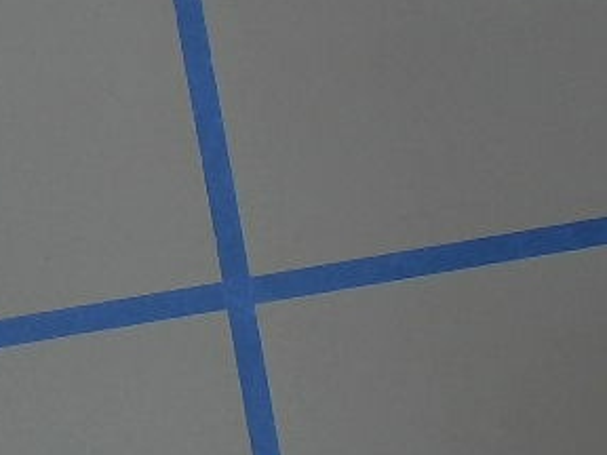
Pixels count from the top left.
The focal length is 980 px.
I'd like to know the distance between the point at (68, 289) and the point at (340, 17). (Unit: metres) Just the number. Answer: 0.137
what depth is the point at (498, 108) at
(Unit: metres) Just the number. Answer: 0.345
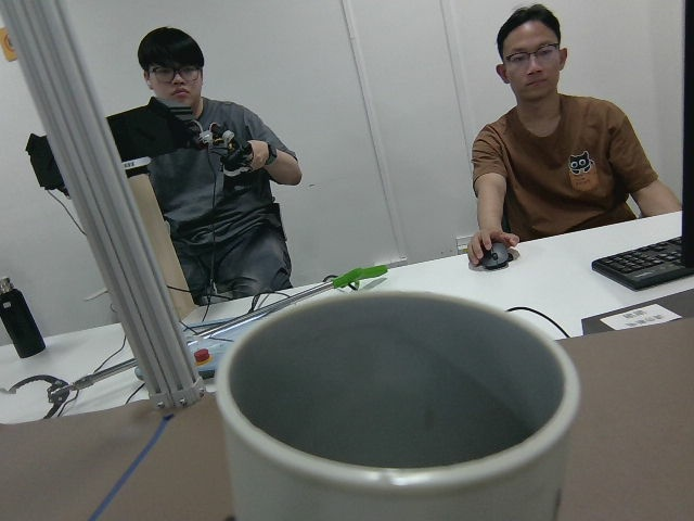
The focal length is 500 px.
I'd like to know the distance between the point at (328, 339) and the point at (385, 63). (Unit: metres) Just the number. Answer: 2.330
what depth is the point at (651, 97) at
(Unit: metres) Just the number. Answer: 2.208
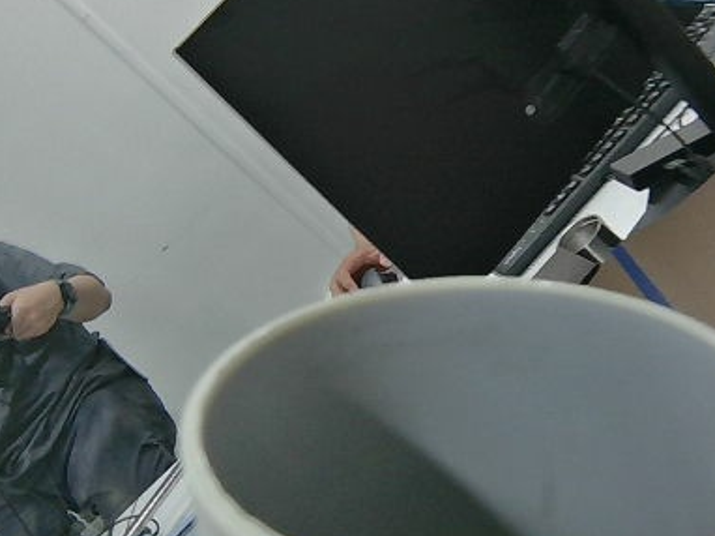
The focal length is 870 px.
I'd like to know the distance between the point at (706, 62) and the point at (270, 452). (Unit: metres) Just the number. Answer: 0.650
what depth is the point at (706, 62) at
(Unit: metres) Just the number. Answer: 0.686
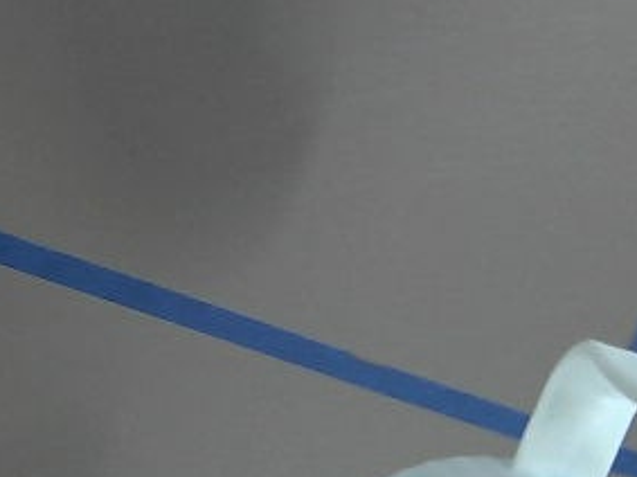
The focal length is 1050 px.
I'd like to know the distance between the point at (514, 433) and the point at (635, 165). (Unit: metres) Just the number. Answer: 0.102
what depth is the point at (46, 439) at
(Unit: metres) Just the number. Answer: 0.333
